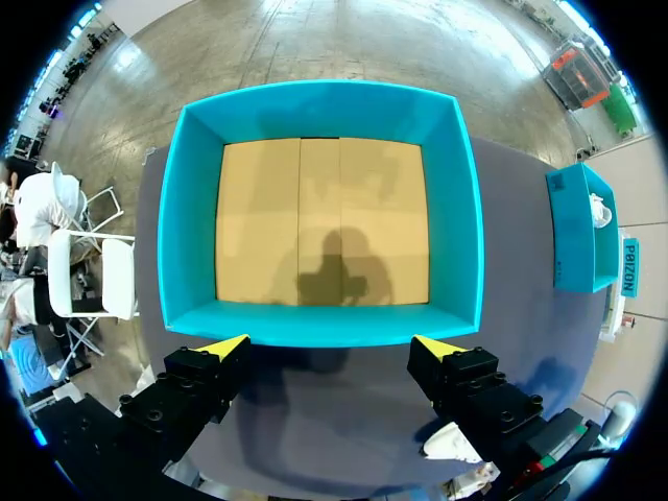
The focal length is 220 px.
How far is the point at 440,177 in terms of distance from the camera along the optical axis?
0.929 ft

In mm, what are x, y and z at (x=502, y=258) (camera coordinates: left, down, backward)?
(-340, 5, -345)

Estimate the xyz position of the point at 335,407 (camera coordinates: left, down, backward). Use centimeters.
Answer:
(-0.6, 28.5, -34.3)

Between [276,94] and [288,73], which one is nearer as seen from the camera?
[276,94]

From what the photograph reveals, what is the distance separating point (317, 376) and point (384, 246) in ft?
0.812

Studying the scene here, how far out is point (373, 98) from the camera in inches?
9.06

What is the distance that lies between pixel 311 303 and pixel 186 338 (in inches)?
10.54

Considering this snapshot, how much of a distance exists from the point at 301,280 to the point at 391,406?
0.303 meters

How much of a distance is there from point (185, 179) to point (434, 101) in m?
0.349

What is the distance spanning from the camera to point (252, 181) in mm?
337

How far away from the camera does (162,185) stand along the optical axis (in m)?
0.339

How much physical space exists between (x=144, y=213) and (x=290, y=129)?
355 millimetres

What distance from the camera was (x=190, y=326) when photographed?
0.206 metres

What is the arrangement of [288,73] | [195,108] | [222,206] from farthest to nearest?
[288,73] > [222,206] > [195,108]

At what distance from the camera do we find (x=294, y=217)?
338 mm

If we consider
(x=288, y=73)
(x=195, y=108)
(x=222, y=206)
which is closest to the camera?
(x=195, y=108)

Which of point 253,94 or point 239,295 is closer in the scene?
point 253,94

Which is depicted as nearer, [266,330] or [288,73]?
[266,330]

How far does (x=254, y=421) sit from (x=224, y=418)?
73 mm

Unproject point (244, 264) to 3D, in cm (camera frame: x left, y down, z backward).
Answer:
(14.1, 1.4, -33.8)

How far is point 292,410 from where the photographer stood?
0.343m

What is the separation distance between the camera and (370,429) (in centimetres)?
34.4

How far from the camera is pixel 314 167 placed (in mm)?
338
